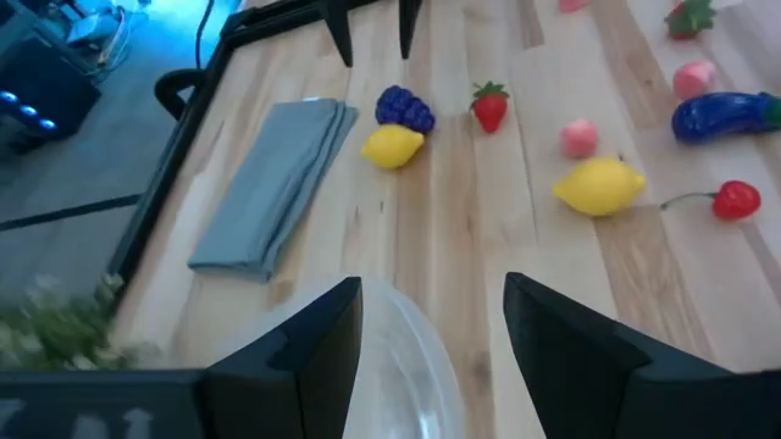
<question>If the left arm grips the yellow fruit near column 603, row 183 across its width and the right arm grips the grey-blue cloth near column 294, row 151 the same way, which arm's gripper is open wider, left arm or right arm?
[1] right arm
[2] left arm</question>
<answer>[1] right arm</answer>
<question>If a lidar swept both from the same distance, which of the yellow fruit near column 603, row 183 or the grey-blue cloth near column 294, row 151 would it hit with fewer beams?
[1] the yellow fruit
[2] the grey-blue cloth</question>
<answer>[1] the yellow fruit</answer>
